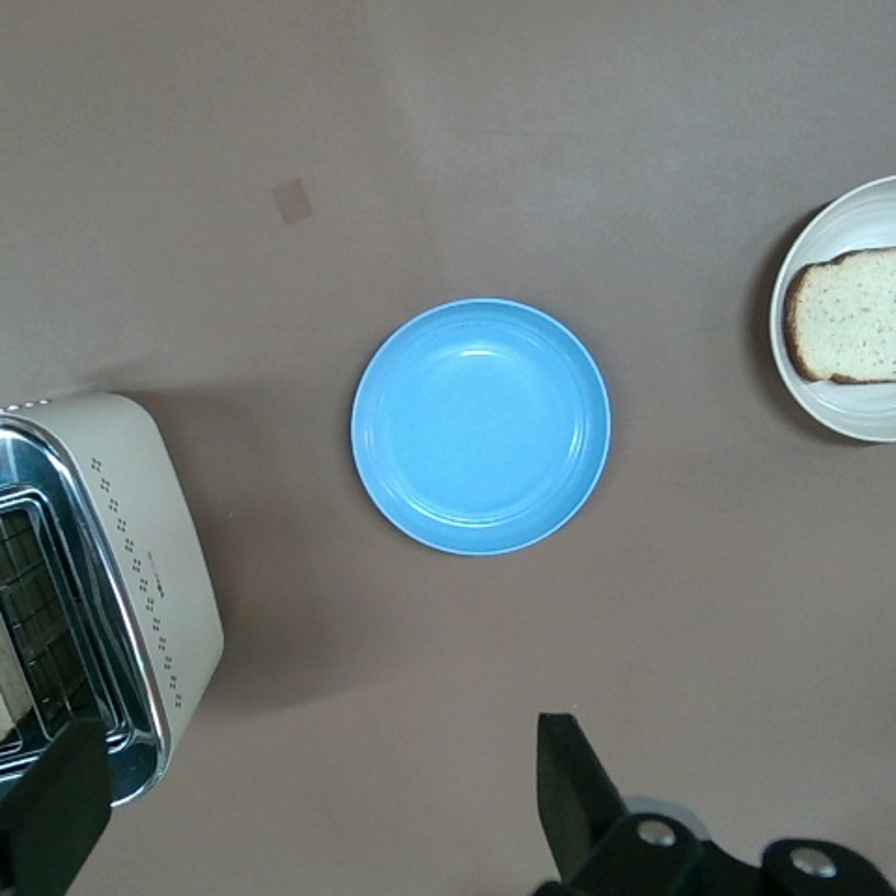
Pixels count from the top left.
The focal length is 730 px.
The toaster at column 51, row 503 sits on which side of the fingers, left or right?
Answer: Left
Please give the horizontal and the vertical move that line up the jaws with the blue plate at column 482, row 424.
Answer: Right by 9.5 centimetres, up by 5.1 centimetres
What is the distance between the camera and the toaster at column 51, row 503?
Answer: 40.4 centimetres
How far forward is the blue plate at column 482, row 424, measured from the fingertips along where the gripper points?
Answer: 40.9 centimetres
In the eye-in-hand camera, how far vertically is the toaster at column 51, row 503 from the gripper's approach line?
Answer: Up by 1.5 centimetres
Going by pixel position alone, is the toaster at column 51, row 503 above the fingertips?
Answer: Yes
